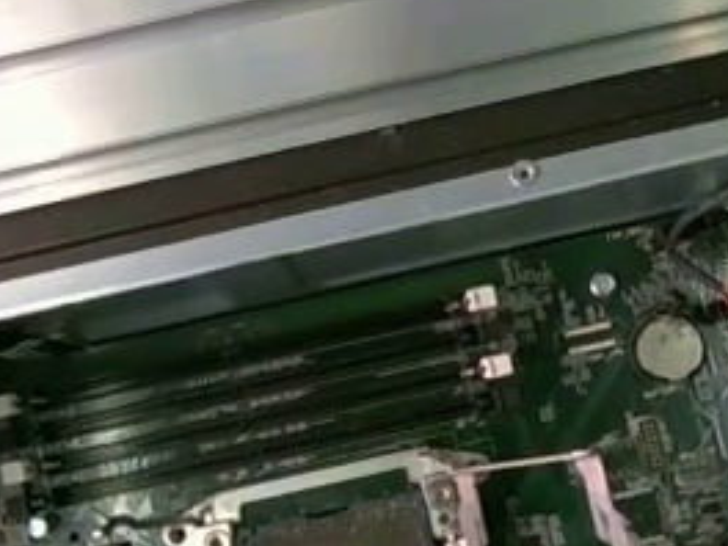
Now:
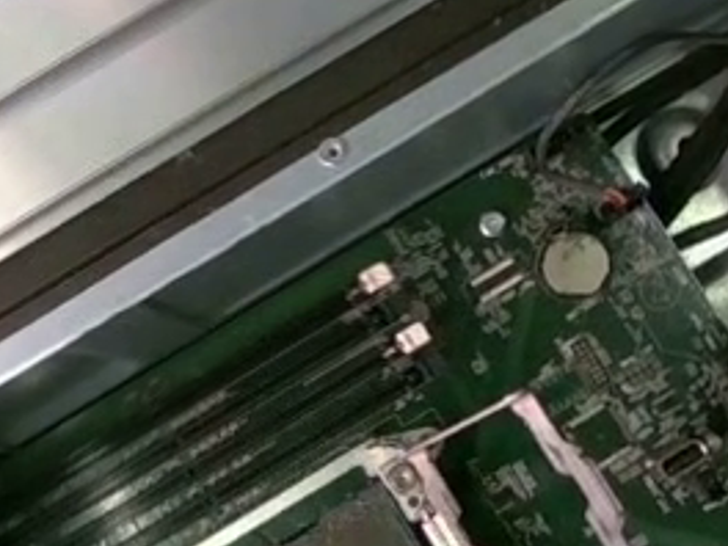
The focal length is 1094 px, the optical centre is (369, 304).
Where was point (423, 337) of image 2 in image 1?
[506, 369]
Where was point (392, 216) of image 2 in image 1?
[512, 247]
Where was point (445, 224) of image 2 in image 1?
[558, 271]
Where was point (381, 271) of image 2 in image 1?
[488, 294]
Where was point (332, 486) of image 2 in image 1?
[372, 479]
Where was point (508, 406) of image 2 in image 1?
[571, 460]
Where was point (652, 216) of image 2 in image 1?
out of view
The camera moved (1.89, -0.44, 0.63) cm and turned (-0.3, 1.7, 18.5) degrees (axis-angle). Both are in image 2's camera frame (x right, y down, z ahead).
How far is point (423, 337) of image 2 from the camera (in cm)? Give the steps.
Match in image 1: (506, 369)
Lens distortion: small
Corrected for the turn = (506, 369) rotated by (0.3, -1.7, -18.5) degrees = (486, 322)
Parallax in x = 486 - 423 = 63 px
Pixels from centre = 486 - 369 = 117 px
Depth = (focal length * move right - pixels from centre * move ahead) / parallax = (1094 * 1.89 - 117 * 0.63) / 63 = (2067.66 - 73.71) / 63 = 1993.95 / 63 = 31.7 cm
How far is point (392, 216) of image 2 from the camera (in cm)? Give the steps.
Match in image 1: (512, 247)
Lens distortion: small
Corrected for the turn = (512, 247) rotated by (0.3, -1.7, -18.5) degrees = (453, 204)
Parallax in x = 453 - 392 = 61 px
Pixels from centre = 453 - 369 = 84 px
Depth = (focal length * move right - pixels from centre * move ahead) / parallax = (1094 * 1.89 - 84 * 0.63) / 61 = (2067.66 - 52.92) / 61 = 2014.74 / 61 = 33.0 cm
